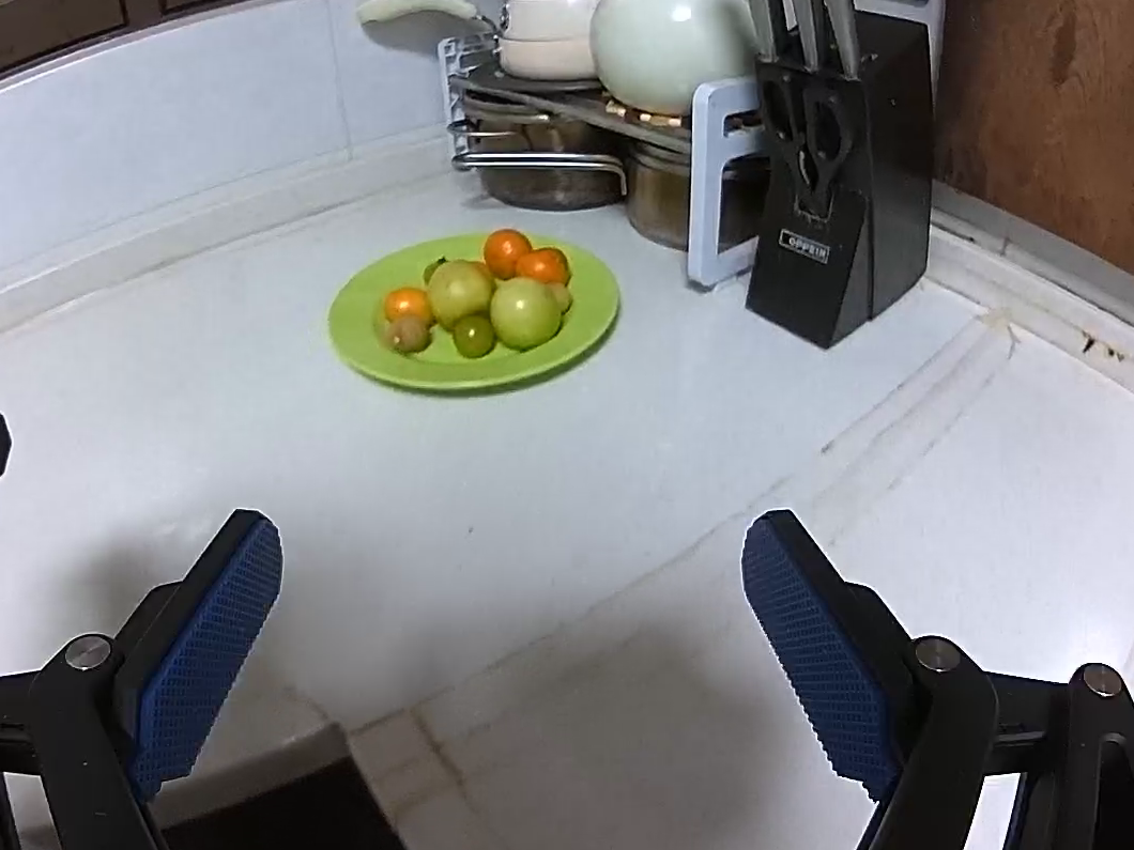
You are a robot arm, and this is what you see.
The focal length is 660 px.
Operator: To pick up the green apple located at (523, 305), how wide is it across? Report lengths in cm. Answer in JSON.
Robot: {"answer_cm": 4.5}
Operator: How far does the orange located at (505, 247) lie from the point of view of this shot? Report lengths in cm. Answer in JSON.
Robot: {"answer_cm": 52.2}
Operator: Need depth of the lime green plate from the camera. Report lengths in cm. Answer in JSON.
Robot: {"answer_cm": 43.5}
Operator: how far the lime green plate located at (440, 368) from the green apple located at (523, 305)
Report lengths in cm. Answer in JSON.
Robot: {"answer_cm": 7.0}
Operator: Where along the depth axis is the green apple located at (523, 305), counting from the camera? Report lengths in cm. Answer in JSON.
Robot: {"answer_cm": 44.2}
